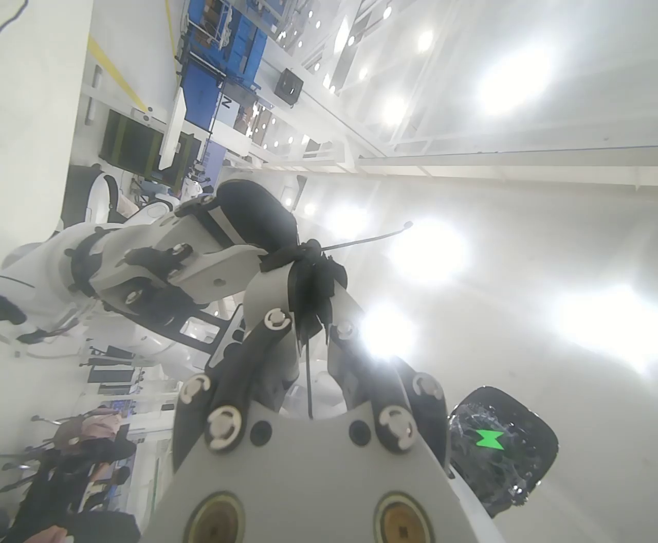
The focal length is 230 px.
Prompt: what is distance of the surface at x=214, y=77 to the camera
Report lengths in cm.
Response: approx. 510.5 centimetres

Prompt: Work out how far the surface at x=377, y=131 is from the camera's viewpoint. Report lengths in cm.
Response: approx. 597.2 centimetres

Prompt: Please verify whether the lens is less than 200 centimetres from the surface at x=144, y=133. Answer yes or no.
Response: no

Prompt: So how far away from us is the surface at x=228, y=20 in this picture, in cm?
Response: approx. 457.6 centimetres

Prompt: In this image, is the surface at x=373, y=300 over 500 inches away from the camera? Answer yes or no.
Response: no

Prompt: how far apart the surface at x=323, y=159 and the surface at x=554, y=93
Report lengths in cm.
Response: approx. 468.6 centimetres

